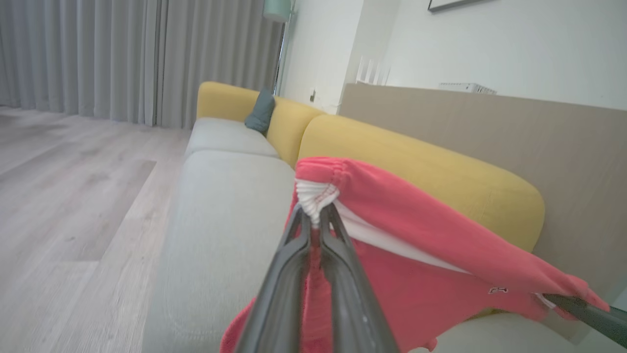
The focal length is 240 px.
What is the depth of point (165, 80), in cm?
284.8
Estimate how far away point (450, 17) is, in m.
1.235
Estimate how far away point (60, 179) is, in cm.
132.9
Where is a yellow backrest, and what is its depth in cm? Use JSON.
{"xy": [477, 188], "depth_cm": 53.6}
